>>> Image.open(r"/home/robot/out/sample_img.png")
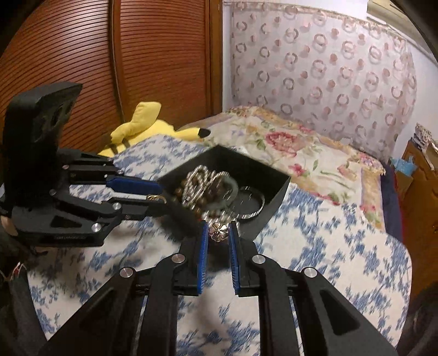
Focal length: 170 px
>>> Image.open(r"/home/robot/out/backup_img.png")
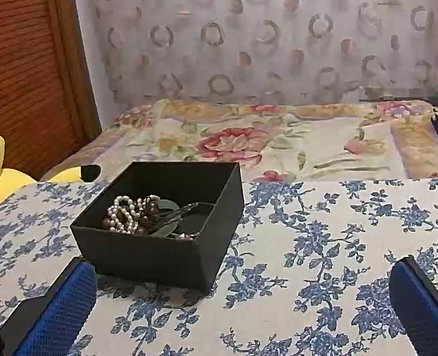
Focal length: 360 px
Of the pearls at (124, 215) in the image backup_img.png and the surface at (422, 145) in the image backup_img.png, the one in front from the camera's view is the pearls at (124, 215) in the image backup_img.png.
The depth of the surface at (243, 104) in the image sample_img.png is 208.0 cm.
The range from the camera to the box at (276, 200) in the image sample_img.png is 19.1 cm.
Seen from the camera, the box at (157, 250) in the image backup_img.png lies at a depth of 28.7 cm.
